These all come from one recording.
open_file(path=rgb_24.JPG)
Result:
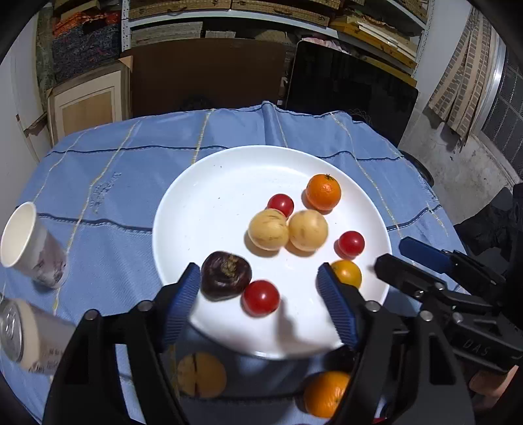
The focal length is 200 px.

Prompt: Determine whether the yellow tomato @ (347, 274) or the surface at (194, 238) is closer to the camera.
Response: yellow tomato @ (347, 274)

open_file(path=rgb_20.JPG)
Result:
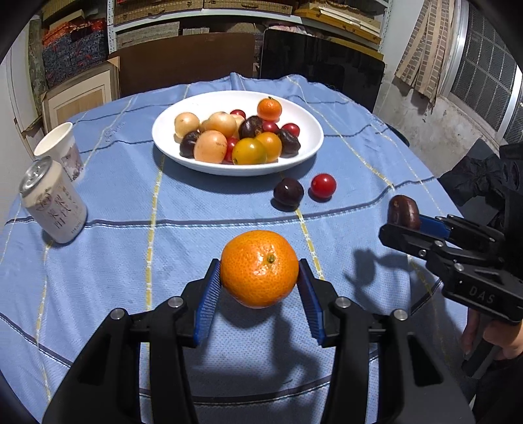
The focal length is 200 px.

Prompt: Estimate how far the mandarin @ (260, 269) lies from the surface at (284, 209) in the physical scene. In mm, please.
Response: 128

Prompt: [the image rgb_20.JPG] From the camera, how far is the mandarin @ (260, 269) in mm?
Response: 98

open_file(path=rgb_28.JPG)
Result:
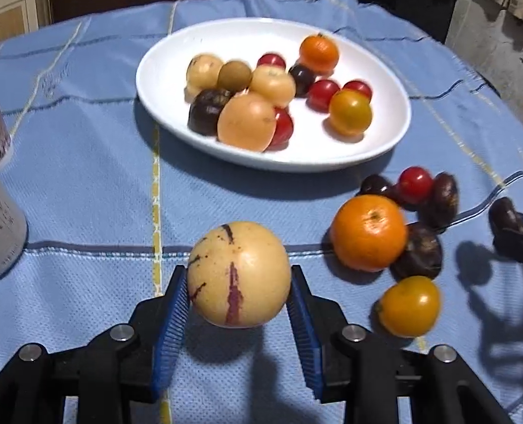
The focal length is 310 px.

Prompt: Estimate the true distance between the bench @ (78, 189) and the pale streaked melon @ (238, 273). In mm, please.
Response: 166

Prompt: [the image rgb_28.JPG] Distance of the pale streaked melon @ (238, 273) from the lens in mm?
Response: 100

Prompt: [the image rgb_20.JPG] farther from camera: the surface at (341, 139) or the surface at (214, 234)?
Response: surface at (341, 139)

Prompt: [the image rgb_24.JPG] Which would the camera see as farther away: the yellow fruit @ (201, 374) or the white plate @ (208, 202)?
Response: white plate

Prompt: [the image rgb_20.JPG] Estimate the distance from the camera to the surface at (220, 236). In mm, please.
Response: 189

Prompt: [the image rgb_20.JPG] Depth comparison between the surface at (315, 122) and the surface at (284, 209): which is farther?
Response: surface at (315, 122)

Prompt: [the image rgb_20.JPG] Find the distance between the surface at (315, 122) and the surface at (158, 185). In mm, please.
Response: 255

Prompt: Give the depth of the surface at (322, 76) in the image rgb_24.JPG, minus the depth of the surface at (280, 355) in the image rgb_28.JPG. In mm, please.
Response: 705

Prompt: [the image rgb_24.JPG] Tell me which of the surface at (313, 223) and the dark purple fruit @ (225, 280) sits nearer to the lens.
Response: dark purple fruit @ (225, 280)

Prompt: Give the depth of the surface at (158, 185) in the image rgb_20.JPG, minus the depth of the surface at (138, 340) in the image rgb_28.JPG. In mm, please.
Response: 144

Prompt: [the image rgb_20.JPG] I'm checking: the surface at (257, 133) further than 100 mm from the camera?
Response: Yes.

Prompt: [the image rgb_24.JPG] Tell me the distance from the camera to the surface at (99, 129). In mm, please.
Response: 326

